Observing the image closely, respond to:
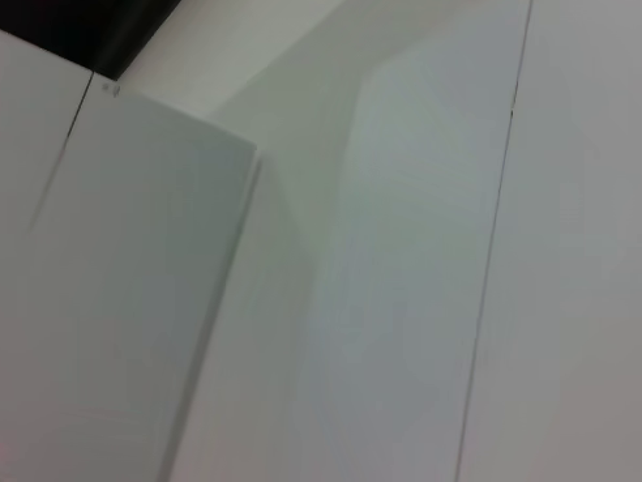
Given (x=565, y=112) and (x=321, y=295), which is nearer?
(x=565, y=112)

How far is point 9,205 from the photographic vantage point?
1378 mm

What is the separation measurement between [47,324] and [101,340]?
0.093 m

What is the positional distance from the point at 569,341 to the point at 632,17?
31.9 centimetres

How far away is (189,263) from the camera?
1.475m

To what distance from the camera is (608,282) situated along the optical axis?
672mm

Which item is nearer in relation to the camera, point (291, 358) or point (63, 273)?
point (291, 358)

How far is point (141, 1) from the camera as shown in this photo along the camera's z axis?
2922mm

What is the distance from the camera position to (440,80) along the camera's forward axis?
1013 millimetres

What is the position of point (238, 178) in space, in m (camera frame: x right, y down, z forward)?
(-0.164, -0.124, 1.552)

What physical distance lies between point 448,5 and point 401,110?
0.170 meters

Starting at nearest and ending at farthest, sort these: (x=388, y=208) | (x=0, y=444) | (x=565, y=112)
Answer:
(x=565, y=112)
(x=388, y=208)
(x=0, y=444)

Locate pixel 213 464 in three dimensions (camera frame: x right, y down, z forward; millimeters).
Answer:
(-166, 344, 1236)

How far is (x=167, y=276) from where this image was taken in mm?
1455

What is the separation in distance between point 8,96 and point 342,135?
62.0 cm

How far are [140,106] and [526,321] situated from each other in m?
1.003

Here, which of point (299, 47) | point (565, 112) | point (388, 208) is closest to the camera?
point (565, 112)

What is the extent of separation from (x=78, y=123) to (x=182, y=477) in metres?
0.658

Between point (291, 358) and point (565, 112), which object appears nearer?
point (565, 112)

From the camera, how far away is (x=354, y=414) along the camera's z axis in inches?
36.30

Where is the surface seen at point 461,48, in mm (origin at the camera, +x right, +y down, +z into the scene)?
(178, -244, 997)

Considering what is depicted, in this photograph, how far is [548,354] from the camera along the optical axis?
70.2cm

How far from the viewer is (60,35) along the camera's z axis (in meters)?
3.378
